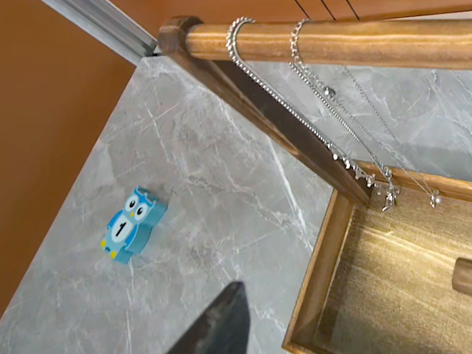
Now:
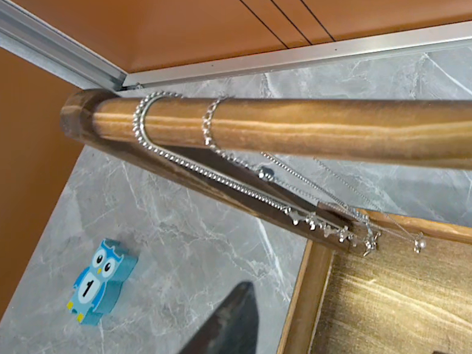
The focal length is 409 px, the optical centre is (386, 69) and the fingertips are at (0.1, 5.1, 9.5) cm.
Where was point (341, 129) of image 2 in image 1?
[411, 38]
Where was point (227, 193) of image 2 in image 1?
[278, 126]
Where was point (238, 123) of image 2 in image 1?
[322, 36]
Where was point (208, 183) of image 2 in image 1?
[263, 114]
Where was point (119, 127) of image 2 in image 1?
[212, 44]
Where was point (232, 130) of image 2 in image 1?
[316, 42]
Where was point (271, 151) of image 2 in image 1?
[347, 62]
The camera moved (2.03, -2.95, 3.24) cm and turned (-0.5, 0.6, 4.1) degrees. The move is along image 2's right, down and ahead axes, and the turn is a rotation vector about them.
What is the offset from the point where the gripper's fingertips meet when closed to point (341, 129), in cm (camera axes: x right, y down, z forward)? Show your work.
Match in image 1: (411, 38)
Lens distortion: small
Corrected for the turn = (411, 38) rotated by (0.5, -0.6, -4.1) degrees = (404, 33)
Disparity in y = 33 − 129 = -96 px
Pixels from centre = 33 − 69 = -36 px
Depth = (focal length × move down − pixels from centre × move ahead) ÷ disparity = (409 × (-2.95) − (-36) × 3.24) ÷ (-96) = (-1206.55 − (-116.64)) ÷ (-96) = -1089.91 ÷ (-96) = 11.4 cm
Right of the camera = (x − centre x) × depth ÷ focal length = (341 − 386) × 11.4 ÷ 409 = -1.3 cm
Down from the camera = (y − centre y) × depth ÷ focal length = (129 − 69) × 11.4 ÷ 409 = 1.7 cm
From the fingertips = (right, down, depth) − fingertips = (-1.3, 1.7, 11.4) − (0.1, 5.1, 9.5) = (-1.4, -3.4, 1.9) cm
Would the fingertips close on that exact spot? no
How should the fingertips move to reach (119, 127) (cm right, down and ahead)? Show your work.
Match in image 1: (212, 44)
Lens distortion: small
Corrected for the turn = (212, 44) rotated by (0.5, -0.6, -4.1) degrees = (205, 53)
Disparity in x = 205 − 119 = 86 px
Pixels from centre = 205 − 386 = -181 px
Depth = (focal length × move right − pixels from centre × move ahead) ÷ disparity = (409 × 2.03 − (-181) × 3.24) ÷ 86 = (830.27 − (-586.44)) ÷ 86 = 1416.71 ÷ 86 = 16.5 cm
Right of the camera = (x − centre x) × depth ÷ focal length = (119 − 386) × 16.5 ÷ 409 = -10.8 cm
Down from the camera = (y − centre y) × depth ÷ focal length = (127 − 69) × 16.5 ÷ 409 = 2.3 cm
From the fingertips = (right, down, depth) − fingertips = (-10.8, 2.3, 16.5) − (0.1, 5.1, 9.5) = (-10.9, -2.8, 7.0) cm
Would the fingertips close on that exact spot? no
